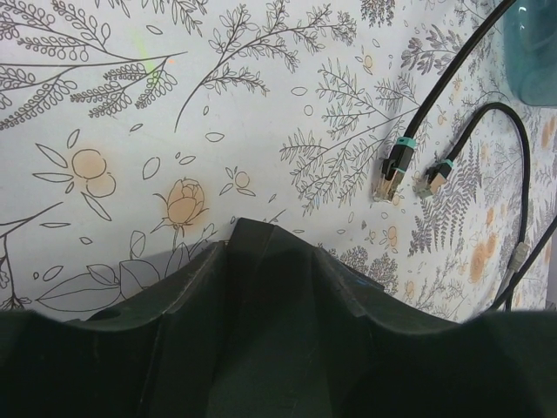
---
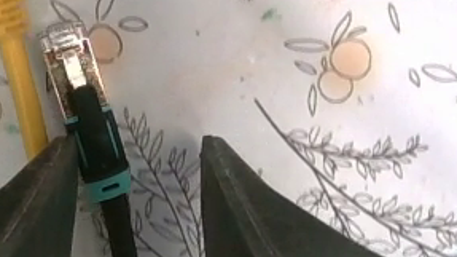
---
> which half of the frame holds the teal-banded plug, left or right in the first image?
right
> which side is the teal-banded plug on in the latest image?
left
